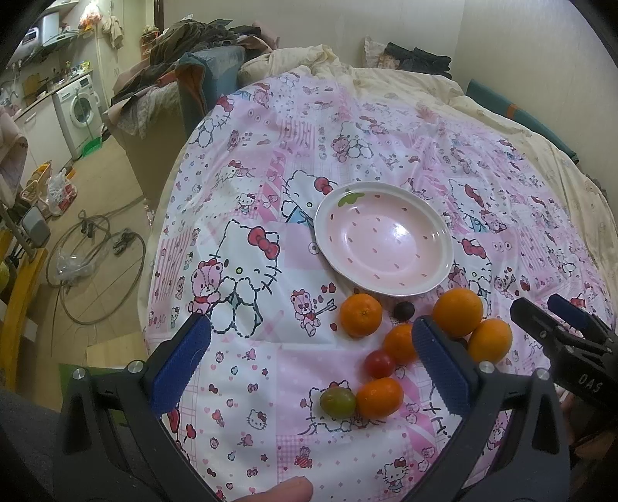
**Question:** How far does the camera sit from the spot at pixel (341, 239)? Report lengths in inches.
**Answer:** 12.7

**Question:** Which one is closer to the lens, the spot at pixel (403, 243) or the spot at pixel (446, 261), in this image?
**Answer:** spot at pixel (446, 261)

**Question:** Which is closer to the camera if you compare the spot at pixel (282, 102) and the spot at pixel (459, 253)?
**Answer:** spot at pixel (459, 253)

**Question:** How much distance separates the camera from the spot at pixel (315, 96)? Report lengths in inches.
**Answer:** 22.9

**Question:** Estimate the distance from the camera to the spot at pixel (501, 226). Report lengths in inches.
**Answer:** 13.8

